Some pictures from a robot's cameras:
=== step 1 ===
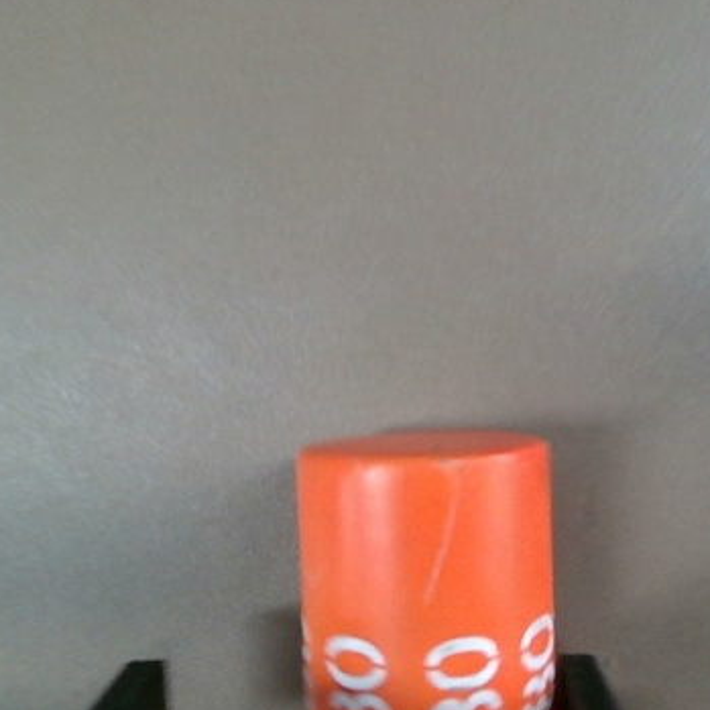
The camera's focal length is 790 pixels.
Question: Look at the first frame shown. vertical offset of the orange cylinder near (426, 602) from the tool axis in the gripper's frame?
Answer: That's 0.031 metres up, gripper frame.

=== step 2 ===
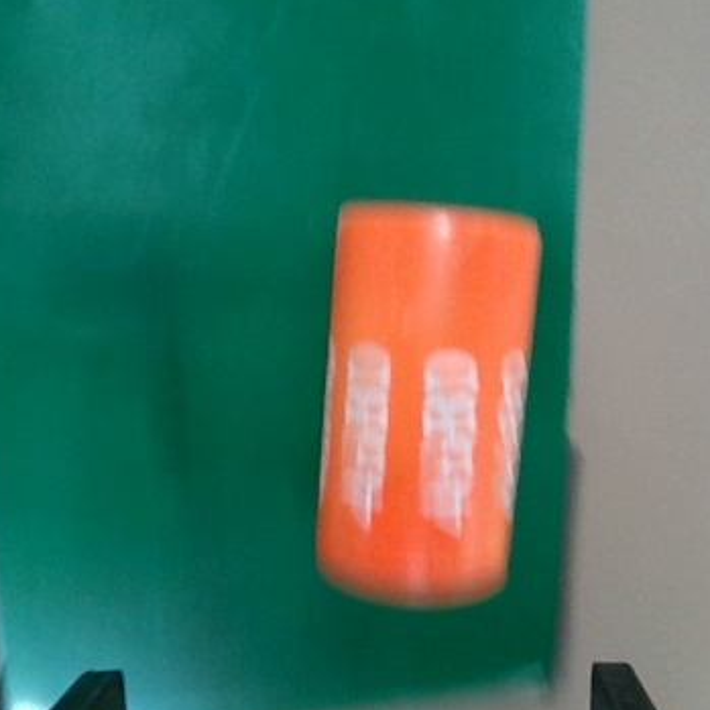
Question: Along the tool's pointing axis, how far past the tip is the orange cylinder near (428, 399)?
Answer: 0.016 metres more.

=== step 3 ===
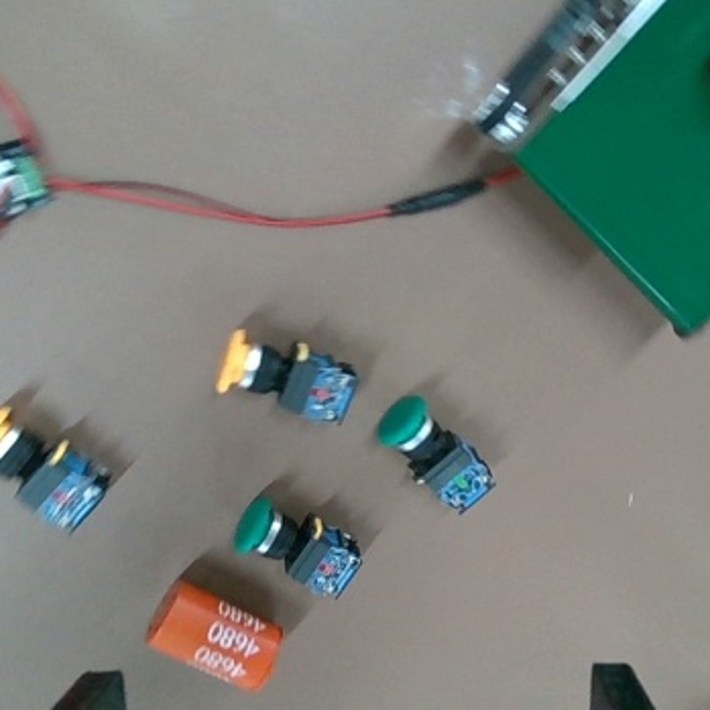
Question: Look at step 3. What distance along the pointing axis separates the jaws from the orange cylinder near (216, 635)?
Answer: 0.328 metres.

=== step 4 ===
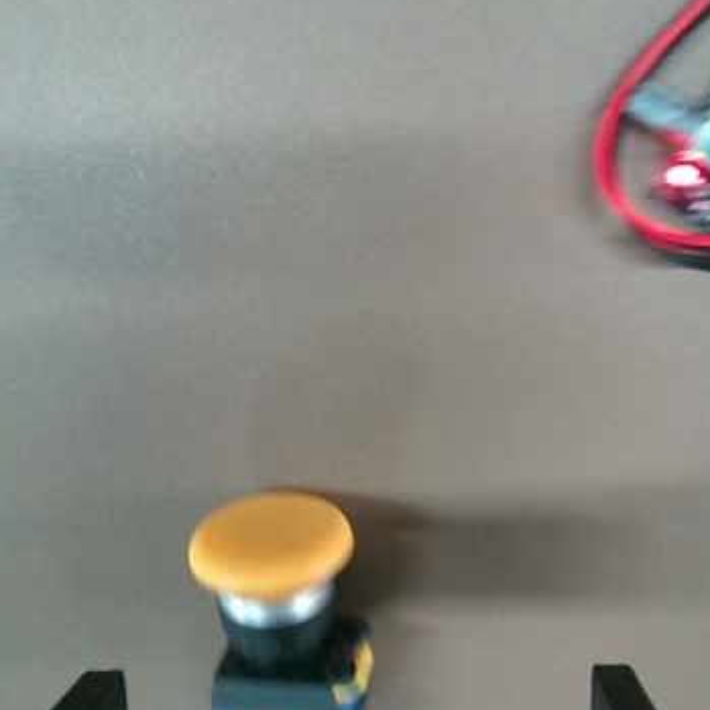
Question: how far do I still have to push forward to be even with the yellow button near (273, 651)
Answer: About 0.029 metres.

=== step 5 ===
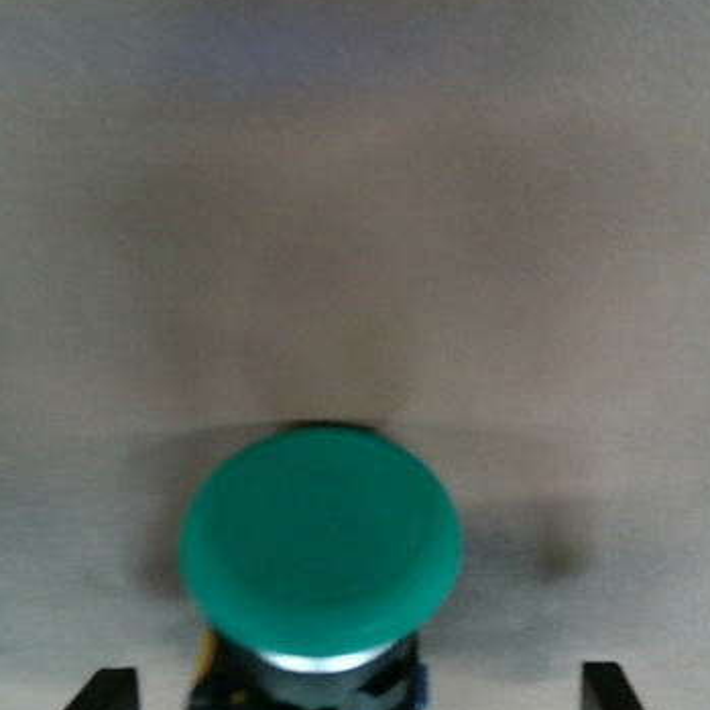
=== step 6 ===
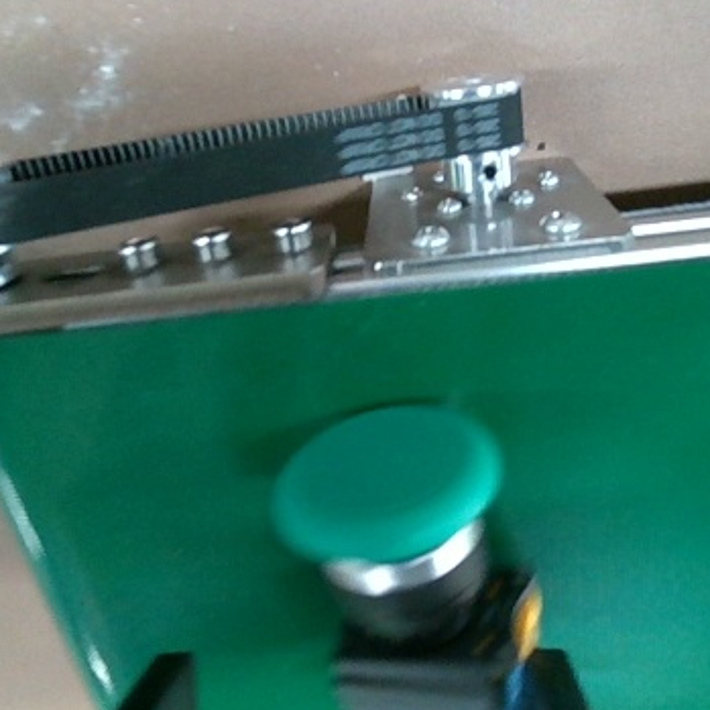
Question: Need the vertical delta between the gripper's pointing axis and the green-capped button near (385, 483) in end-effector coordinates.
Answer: Shift 0.045 metres up to line up.

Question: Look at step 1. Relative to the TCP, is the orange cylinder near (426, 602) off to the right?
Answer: Yes

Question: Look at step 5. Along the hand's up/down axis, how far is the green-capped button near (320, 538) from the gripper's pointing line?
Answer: You need 0.047 metres up.

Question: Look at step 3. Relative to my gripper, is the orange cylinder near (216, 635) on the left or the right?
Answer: Left, as far as I can tell.

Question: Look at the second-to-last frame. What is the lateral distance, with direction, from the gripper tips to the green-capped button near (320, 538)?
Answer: 0.002 metres to the left or so.

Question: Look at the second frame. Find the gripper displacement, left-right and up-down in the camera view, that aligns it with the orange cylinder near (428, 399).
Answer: Adjust 0.014 metres to the right and 0.058 metres up.

